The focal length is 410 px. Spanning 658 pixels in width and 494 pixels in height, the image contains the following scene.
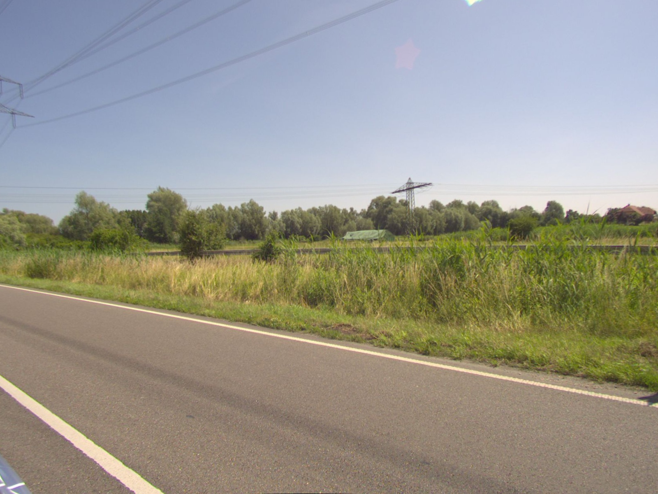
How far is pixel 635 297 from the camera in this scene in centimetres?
645

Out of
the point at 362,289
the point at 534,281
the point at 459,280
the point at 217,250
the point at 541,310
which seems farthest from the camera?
the point at 217,250

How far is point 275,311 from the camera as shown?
29.1ft

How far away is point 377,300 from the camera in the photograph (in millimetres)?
9015

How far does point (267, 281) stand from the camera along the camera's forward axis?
11791 mm

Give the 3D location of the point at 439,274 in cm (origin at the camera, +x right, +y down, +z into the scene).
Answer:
(242, 59, 915)

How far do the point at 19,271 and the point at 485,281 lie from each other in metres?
28.3

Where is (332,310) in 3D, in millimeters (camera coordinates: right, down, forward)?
(63, 1448, 9692)

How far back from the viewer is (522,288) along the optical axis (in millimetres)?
7856

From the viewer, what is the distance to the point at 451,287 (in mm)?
8664

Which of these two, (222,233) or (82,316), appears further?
(222,233)

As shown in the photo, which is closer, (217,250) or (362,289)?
(362,289)

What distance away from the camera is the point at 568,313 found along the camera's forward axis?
7.16 meters

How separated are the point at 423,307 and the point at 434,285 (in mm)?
678

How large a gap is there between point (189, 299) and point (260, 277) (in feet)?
8.04

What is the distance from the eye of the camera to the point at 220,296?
1207cm

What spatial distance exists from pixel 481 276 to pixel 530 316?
1.87 metres

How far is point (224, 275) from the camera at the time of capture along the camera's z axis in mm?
12978

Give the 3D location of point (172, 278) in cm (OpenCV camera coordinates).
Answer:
(-558, 107, 1431)

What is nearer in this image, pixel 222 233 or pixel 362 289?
pixel 362 289

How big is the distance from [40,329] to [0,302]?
21.3ft

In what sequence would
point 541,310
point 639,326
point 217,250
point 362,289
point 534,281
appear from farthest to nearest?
point 217,250, point 362,289, point 534,281, point 541,310, point 639,326

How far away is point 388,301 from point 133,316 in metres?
5.73
